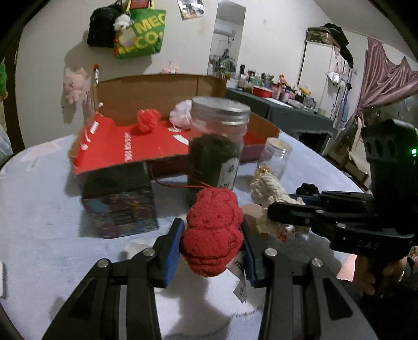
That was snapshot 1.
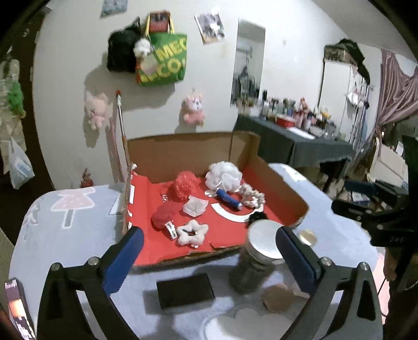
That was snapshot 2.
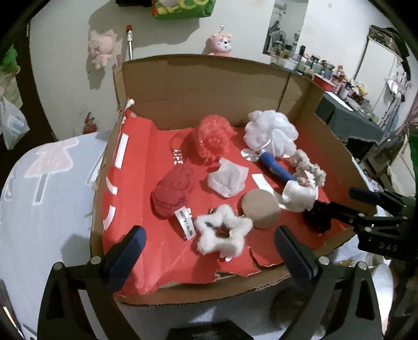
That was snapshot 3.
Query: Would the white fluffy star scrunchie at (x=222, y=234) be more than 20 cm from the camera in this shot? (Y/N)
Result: N
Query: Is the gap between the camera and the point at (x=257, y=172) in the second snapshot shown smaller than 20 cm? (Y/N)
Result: N
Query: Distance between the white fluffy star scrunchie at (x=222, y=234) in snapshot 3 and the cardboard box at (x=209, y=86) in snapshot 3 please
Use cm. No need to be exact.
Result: about 22 cm
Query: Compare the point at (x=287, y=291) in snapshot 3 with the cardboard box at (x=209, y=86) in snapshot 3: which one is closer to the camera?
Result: the point at (x=287, y=291) in snapshot 3
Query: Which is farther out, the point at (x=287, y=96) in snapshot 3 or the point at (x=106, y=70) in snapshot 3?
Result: the point at (x=106, y=70) in snapshot 3
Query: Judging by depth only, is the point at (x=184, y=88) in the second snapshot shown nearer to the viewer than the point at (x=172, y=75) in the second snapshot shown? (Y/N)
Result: N
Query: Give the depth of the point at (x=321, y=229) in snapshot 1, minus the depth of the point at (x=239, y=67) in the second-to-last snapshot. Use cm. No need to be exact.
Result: -99 cm
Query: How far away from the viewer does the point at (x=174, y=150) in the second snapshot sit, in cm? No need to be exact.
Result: about 40 cm
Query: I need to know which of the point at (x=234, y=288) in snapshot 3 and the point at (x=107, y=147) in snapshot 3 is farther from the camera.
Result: the point at (x=107, y=147) in snapshot 3
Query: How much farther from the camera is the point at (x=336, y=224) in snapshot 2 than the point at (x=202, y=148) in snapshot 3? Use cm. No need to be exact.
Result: 12 cm
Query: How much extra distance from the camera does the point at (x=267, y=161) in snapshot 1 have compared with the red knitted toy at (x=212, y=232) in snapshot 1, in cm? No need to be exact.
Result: about 12 cm
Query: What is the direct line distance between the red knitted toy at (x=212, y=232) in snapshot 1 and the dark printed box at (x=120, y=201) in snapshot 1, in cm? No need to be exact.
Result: about 9 cm
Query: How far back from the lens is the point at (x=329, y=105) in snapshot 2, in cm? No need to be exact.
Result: about 140 cm
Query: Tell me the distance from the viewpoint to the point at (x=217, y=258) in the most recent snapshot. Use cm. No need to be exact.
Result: about 16 cm
